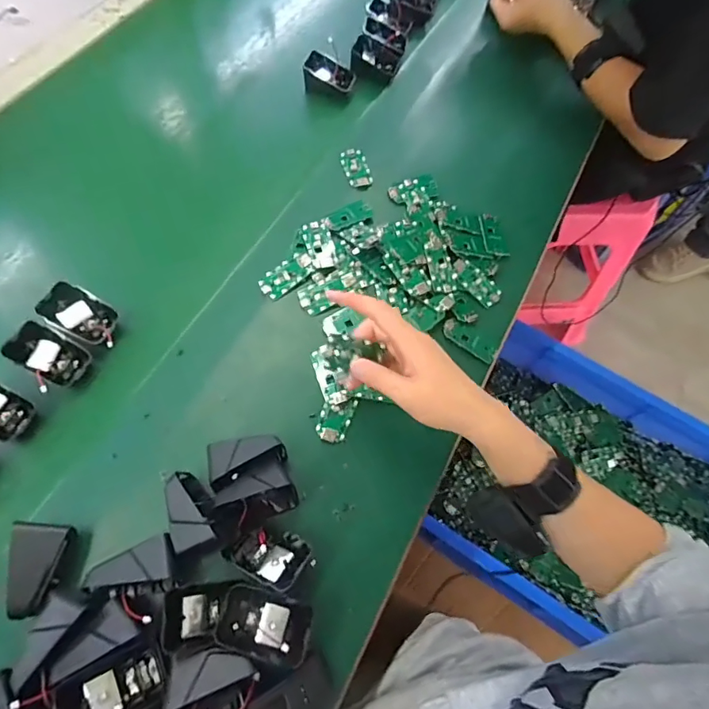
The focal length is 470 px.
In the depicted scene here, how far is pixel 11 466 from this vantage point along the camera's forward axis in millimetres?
437

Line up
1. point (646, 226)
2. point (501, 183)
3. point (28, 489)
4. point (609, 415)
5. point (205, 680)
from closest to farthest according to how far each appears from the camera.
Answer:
1. point (205, 680)
2. point (28, 489)
3. point (501, 183)
4. point (609, 415)
5. point (646, 226)

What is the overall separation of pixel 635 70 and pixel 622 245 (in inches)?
20.34

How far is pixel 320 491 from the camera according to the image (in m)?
0.44

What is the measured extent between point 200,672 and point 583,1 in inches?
40.46

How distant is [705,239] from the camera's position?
4.810 feet

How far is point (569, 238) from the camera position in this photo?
0.99 m

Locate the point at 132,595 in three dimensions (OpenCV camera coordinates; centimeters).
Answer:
(-18.1, 19.6, 38.7)

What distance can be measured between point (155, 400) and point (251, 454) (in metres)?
0.14

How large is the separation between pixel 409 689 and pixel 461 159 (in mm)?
671

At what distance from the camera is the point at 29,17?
70.6 centimetres

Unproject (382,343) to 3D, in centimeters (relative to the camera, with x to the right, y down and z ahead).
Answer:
(2.5, -0.9, 42.1)

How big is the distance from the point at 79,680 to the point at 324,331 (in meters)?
0.35

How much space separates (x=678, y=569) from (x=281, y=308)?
0.41m

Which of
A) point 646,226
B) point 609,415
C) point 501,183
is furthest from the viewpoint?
point 646,226

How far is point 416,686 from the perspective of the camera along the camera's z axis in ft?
1.45

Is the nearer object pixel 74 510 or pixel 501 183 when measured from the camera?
pixel 74 510

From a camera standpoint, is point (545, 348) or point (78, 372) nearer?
point (78, 372)

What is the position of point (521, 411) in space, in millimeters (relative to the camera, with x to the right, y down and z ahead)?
(291, 100, 827)

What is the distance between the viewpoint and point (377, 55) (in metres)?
0.69

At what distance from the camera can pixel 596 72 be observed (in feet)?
2.12

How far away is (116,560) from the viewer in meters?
0.37

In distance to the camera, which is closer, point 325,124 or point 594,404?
point 325,124
